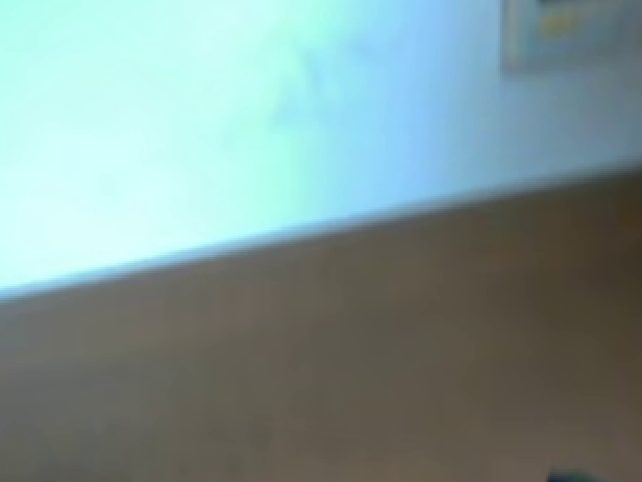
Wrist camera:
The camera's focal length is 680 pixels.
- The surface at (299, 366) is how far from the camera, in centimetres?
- It's 55.6 centimetres away.
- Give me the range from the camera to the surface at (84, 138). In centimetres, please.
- Looks like 63.5 centimetres.
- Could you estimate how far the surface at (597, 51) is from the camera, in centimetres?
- 71.4 centimetres or so.
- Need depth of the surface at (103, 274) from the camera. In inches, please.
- 28.0 inches or so.
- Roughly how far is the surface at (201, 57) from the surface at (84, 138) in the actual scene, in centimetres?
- It's about 13.8 centimetres.
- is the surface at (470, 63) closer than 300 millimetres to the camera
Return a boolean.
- False
